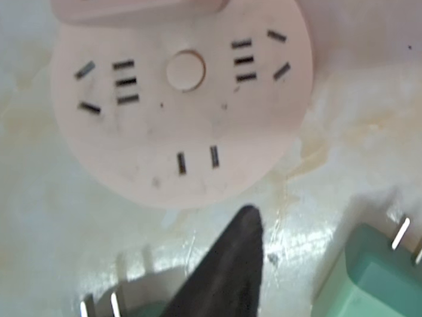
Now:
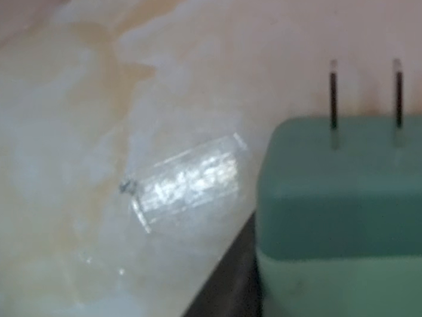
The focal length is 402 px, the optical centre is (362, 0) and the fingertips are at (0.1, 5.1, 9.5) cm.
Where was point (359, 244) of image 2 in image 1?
[386, 298]
